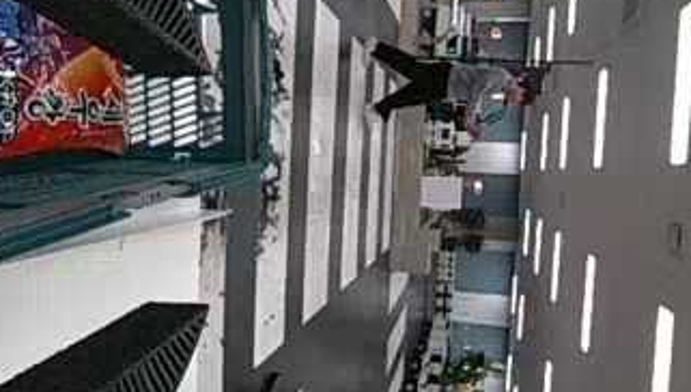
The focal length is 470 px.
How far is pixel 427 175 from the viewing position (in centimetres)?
883.8

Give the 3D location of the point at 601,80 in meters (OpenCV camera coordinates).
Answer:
(3.297, -1.485, 5.769)

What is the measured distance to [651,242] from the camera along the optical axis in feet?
13.014

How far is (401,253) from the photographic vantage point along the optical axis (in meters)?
6.749

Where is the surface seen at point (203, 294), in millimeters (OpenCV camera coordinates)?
(-600, 417, 2029)

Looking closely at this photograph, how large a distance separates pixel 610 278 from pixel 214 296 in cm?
467.2

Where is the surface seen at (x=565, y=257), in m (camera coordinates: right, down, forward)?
(3.615, 1.009, 7.468)

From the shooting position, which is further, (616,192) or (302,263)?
(616,192)

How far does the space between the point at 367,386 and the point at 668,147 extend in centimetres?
404.8

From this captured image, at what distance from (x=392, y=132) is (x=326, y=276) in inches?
119.13

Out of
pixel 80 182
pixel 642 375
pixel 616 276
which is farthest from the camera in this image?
pixel 616 276

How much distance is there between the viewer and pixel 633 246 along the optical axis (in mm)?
4392

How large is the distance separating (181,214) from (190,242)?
57 mm

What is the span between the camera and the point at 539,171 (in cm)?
1070.1

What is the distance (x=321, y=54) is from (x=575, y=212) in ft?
17.356

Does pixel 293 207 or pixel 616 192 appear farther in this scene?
pixel 616 192

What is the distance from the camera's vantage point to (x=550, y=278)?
8541 millimetres

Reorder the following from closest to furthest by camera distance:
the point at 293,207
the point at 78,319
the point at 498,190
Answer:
the point at 78,319 < the point at 293,207 < the point at 498,190

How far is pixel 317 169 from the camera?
11.008 ft

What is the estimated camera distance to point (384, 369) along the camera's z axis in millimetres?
6725

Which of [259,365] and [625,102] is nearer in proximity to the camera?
[259,365]

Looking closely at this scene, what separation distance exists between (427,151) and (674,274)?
6.530 metres

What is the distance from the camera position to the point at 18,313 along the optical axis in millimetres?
385
